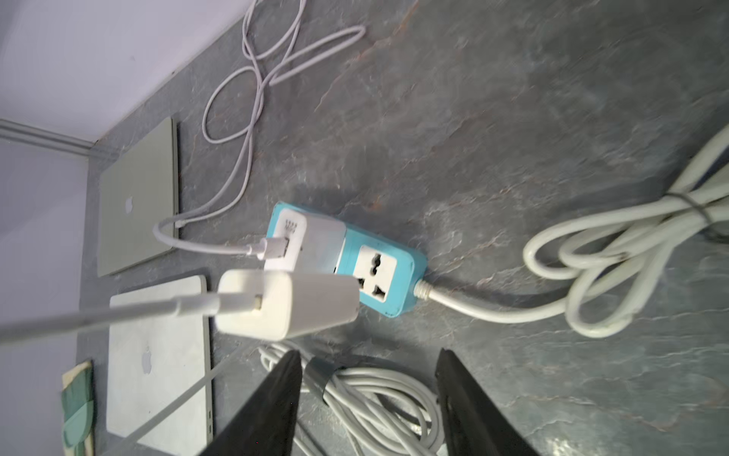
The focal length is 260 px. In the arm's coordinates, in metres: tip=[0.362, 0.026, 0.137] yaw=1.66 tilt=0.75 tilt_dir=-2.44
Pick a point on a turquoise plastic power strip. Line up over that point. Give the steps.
Turquoise plastic power strip: pixel (401, 300)
Spot straight below the gripper: (441, 310)
Offset right in the picture: about -0.022 m
Offset up in the picture: about 0.009 m
Picture right, in the arm's axes = (cos(yaw), sin(yaw)) = (cos(1.66), sin(1.66)) = (-0.089, 0.996)
Picture up, in the arm's axes = (-sin(yaw), cos(yaw)) = (-0.996, -0.089)
Move = offset right * picture right + offset up * picture up = -0.022 * (-0.089, 0.996) + 0.009 * (-0.996, -0.089) = (-0.007, -0.023) m
Goal = tip + move = (0.362, 0.026) + (-0.007, -0.023) = (0.355, 0.003) m
Distance to move = sqrt((-0.007)^2 + (-0.023)^2) = 0.024 m
Lined up before the move (within 0.02 m)? 0.024 >= 0.02, so no
